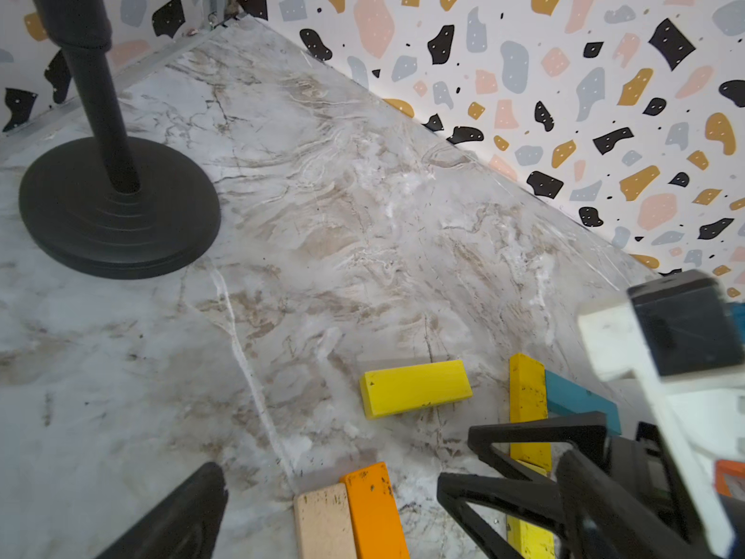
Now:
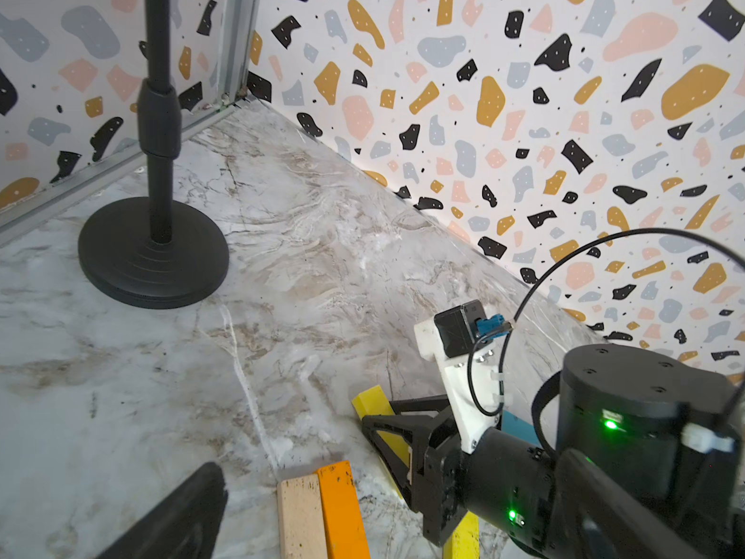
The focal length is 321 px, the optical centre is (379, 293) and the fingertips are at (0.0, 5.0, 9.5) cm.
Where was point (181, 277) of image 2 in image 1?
[158, 237]
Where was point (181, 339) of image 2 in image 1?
[162, 316]
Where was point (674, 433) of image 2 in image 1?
out of view
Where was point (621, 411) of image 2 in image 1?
out of view
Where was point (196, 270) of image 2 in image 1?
[176, 227]
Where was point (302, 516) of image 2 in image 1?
[326, 541]
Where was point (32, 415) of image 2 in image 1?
out of view
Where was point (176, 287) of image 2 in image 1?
[151, 250]
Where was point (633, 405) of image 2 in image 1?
out of view
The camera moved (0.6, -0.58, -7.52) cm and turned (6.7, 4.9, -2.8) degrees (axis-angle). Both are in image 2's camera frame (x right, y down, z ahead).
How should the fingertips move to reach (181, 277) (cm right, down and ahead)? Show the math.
Same point in image 1: (158, 237)
Lens distortion: small
With the camera's turn undone = (158, 237) rotated by (-6.7, -4.9, 2.8) degrees = (121, 261)
Parallax in x = 121 - 181 = -60 px
Pixels from centre = 121 - 379 = -258 px
Depth = (focal length * move right - pixels from centre * move ahead) / parallax = (321 * 0.6 - (-258) * (-7.52)) / (-60) = (192.6 - 1940.16) / (-60) = -1747.56 / (-60) = 29.1 cm
Right of the camera = (x - centre x) * depth / focal length = (181 - 379) * 29.1 / 321 = -17.9 cm
Down from the camera = (y - centre y) * depth / focal length = (277 - 293) * 29.1 / 321 = -1.5 cm
From the fingertips = (right, down, depth) - fingertips = (-17.9, -1.5, 29.1) - (0.0, 5.0, 9.5) = (-17.9, -6.5, 19.6) cm
If I closed now, would that point be between the fingertips? no
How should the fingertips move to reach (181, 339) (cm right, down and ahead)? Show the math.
Same point in image 1: (162, 316)
Lens distortion: small
With the camera's turn undone = (162, 316) rotated by (-6.7, -4.9, 2.8) degrees = (114, 345)
Parallax in x = 114 - 181 = -67 px
Pixels from centre = 114 - 379 = -265 px
Depth = (focal length * move right - pixels from centre * move ahead) / parallax = (321 * 0.6 - (-265) * (-7.52)) / (-67) = (192.6 - 1992.8) / (-67) = -1800.2 / (-67) = 26.9 cm
Right of the camera ~ -16.6 cm
Down from the camera ~ 3.5 cm
From the fingertips = (right, down, depth) - fingertips = (-16.6, 3.5, 26.9) - (0.0, 5.0, 9.5) = (-16.6, -1.5, 17.4) cm
If I closed now, would that point be between the fingertips? no
